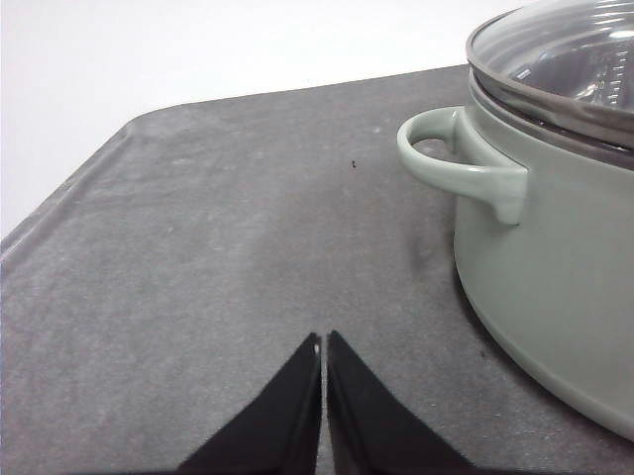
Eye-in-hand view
> How far from the camera would you say the spot at pixel (258, 238) is? Answer in millimeters. Spell it out.
Three hundred eighty-nine millimetres.
> In the actual world, the spot at pixel (4, 60) is how far from the table located at (199, 246)? Answer in millimeters. Spell it out.
Five hundred seventy-five millimetres.
> How far apart, point to point, are the spot at pixel (466, 368) and the spot at pixel (577, 61)? Answer in millimeters. Spell it out.
One hundred ninety-six millimetres.
> The table located at (199, 246): less than 700 millimetres from camera? Reply YES or NO.
YES.
> how far away is the spot at pixel (361, 194) from the spot at pixel (353, 451)
Answer in millimeters. Spell it out.
Three hundred fifty-four millimetres.
> what is distance of the spot at pixel (577, 61) to the camera
Answer in millimeters. Spell it out.
Two hundred seventy-five millimetres.
> Please give distance of the spot at pixel (258, 238) from the spot at pixel (294, 255). Answer in millimeters. Spell it out.
Forty-seven millimetres.
> Which one is farther, camera-wise: the spot at pixel (4, 60) or the spot at pixel (466, 368)?
The spot at pixel (4, 60).
